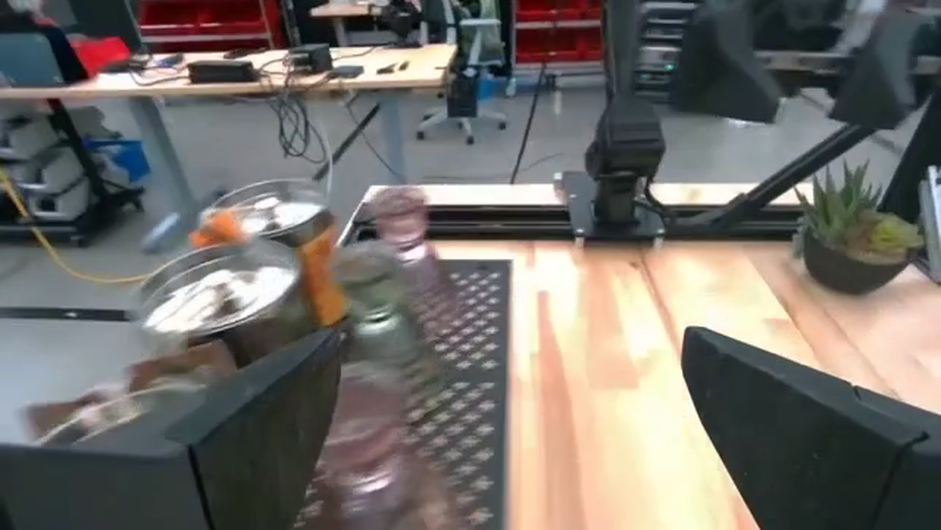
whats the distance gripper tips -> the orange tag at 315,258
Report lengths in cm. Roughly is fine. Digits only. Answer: 22
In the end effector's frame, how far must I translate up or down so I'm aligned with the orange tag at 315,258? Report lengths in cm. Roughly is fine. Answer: down: 4
